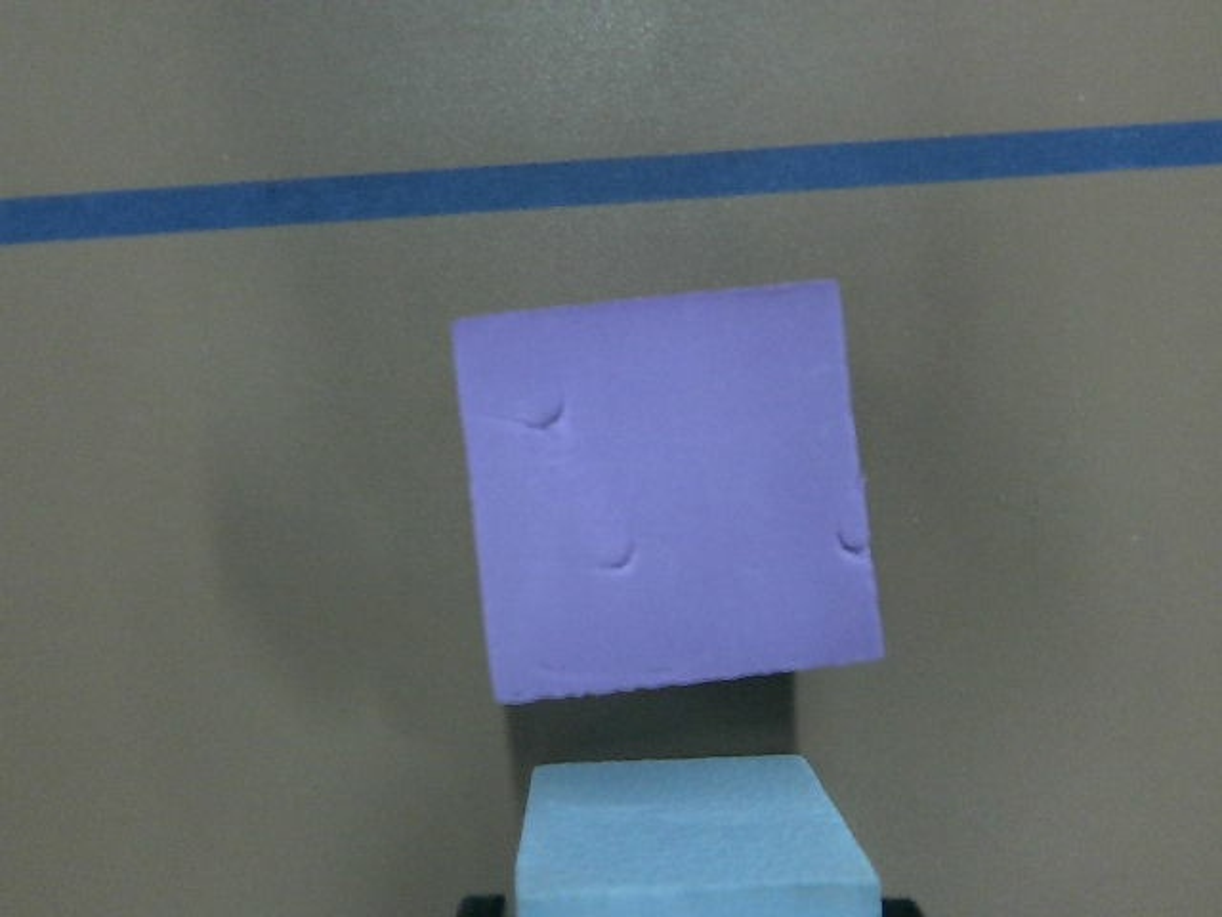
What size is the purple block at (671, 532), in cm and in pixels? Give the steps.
Real span ≈ 6.0 cm
Opposite edges: (645, 299), (689, 683)
Apparent span = sqrt((689 - 645)^2 + (683 - 299)^2) = 387 px
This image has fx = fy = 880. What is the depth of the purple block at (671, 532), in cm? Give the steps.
Distance from the camera = focal length * real span / apparent span = 880 * 6.0 / 387 = 13.6 cm
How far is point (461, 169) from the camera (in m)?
0.197
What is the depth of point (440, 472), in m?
0.197
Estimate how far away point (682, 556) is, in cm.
13.7
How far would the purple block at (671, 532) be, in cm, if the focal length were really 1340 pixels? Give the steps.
Distance from the camera = focal length * real span / apparent span = 1340 * 6.0 / 387 = 20.8 cm
